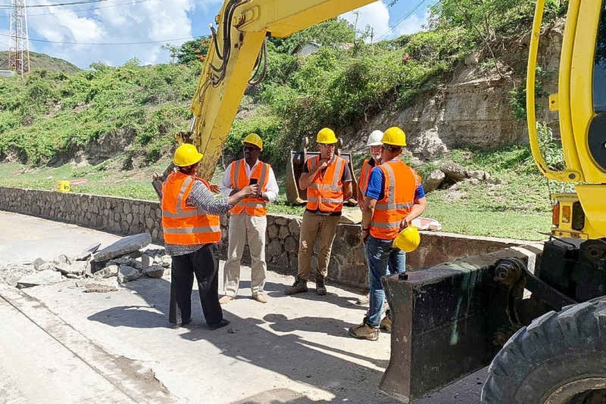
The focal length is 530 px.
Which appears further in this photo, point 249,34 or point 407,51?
point 407,51

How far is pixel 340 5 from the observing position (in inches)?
168

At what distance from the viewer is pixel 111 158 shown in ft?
86.4

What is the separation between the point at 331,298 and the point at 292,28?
3.11m

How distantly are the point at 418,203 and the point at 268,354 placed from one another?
1.95 metres

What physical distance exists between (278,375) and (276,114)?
13.1 metres

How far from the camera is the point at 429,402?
3.73 meters

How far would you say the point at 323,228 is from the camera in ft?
21.2

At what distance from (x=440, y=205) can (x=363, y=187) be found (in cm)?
442

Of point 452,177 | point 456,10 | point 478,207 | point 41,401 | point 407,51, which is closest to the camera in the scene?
point 41,401

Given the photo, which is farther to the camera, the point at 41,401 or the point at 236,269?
the point at 236,269

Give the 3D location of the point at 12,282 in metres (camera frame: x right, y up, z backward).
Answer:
(-4.01, -1.10, -7.34)

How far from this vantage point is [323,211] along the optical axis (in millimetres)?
6352

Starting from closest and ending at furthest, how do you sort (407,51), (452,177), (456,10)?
(452,177) < (456,10) < (407,51)

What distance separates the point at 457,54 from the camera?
13148 millimetres

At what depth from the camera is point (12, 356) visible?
4.72 m

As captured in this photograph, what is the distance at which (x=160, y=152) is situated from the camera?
920 inches

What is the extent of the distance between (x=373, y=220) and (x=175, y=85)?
28971mm

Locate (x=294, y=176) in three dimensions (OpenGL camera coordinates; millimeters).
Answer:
(-140, 403, -8477)

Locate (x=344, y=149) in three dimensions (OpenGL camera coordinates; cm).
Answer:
(110, 137, -1396)

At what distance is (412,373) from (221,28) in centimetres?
465

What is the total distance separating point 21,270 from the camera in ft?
25.9

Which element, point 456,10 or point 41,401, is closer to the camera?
point 41,401
